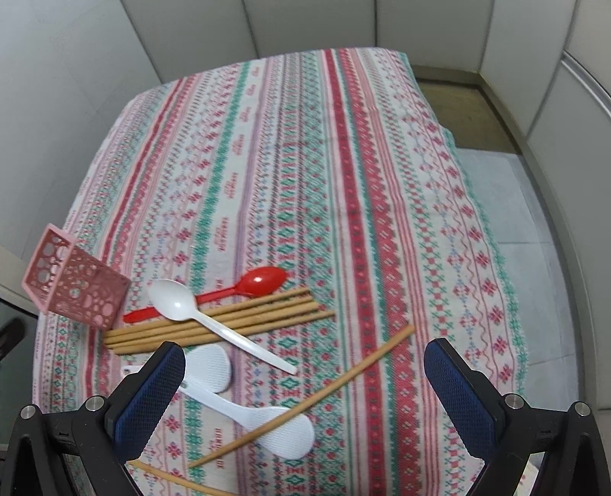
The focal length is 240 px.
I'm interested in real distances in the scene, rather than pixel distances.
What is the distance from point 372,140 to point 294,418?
31.0 centimetres

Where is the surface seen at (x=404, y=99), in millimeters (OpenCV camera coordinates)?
(149, -228, 332)

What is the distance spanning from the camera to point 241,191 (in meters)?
0.296

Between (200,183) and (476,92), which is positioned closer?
(200,183)

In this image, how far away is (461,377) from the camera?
7.3 centimetres

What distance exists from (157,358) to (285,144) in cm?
29.2

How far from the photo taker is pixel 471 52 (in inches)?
24.13

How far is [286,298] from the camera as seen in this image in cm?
24.4

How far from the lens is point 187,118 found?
377 millimetres

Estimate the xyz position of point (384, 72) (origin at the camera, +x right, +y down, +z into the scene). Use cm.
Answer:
(13.7, -30.5, 36.6)

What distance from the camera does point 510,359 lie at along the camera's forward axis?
17.8cm

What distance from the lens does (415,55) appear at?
683mm

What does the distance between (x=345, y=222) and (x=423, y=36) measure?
2.779 feet

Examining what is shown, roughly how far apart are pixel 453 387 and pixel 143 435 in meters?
0.109

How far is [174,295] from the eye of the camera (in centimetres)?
23.7

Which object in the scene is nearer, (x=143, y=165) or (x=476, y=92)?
(x=143, y=165)

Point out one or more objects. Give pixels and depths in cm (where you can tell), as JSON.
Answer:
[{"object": "red spoon", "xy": [244, 287], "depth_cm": 24.5}, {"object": "loose chopstick", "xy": [311, 402], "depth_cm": 19.4}, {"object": "grey floor", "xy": [535, 213]}, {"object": "white spoon", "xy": [190, 309], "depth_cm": 23.3}]

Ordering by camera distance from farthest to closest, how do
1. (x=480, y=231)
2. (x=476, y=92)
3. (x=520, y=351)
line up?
1. (x=476, y=92)
2. (x=480, y=231)
3. (x=520, y=351)
